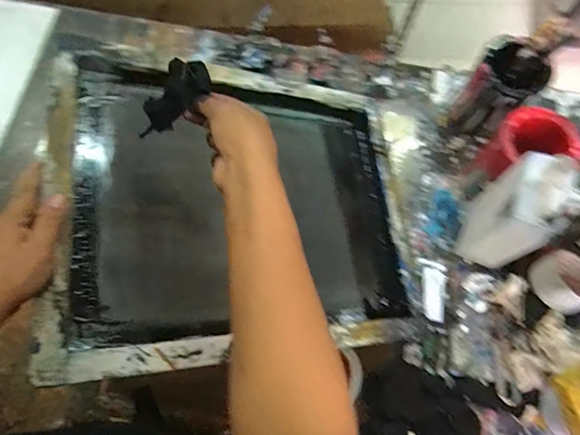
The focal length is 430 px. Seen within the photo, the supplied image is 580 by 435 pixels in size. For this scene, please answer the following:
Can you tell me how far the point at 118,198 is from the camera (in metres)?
0.520

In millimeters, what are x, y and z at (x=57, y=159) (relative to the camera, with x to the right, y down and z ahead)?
(-252, -63, 459)

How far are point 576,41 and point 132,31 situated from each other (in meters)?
1.927

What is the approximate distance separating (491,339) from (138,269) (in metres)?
0.521

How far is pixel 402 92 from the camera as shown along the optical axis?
0.803 m

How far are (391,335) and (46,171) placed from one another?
486mm

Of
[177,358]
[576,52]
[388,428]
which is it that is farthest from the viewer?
[576,52]

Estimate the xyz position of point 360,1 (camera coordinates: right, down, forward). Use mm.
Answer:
(320, -983, 1933)

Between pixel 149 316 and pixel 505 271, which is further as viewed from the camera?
pixel 505 271

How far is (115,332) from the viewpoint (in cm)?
46.1

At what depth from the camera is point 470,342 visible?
2.111 ft

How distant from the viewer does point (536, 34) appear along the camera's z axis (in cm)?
175.8

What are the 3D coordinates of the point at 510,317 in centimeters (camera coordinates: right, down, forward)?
(33.1, 15.0, 64.3)

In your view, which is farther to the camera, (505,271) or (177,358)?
(505,271)

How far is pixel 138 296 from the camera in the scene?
0.485 m

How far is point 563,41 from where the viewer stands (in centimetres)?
183.5

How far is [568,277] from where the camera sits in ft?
2.176

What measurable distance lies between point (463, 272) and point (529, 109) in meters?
0.264

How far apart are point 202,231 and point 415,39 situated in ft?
5.717

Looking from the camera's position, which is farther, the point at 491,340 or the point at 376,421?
the point at 491,340

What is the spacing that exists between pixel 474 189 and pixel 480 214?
0.096 meters

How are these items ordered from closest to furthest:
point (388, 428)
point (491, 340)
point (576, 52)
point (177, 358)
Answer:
point (177, 358) → point (388, 428) → point (491, 340) → point (576, 52)

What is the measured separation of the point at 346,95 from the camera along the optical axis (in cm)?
74.0
